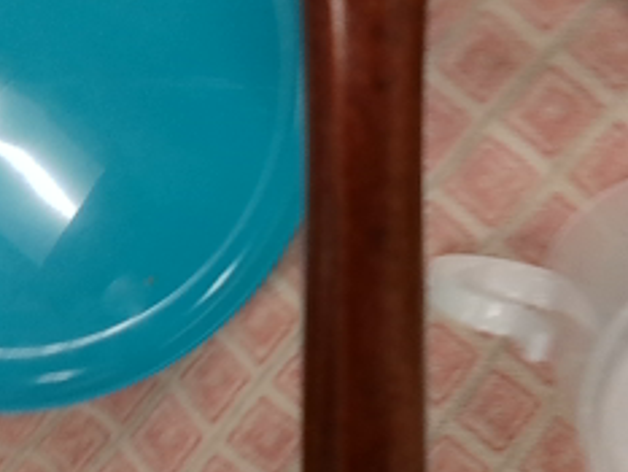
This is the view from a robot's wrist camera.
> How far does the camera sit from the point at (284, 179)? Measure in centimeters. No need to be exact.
21 cm.
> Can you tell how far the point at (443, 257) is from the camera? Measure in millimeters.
207 mm.
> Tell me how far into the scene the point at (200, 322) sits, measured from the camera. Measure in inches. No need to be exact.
9 in.
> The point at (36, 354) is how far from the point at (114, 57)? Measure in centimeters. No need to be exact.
8 cm.
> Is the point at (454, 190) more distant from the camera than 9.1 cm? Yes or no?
Yes.
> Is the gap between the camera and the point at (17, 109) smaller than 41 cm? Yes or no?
Yes.
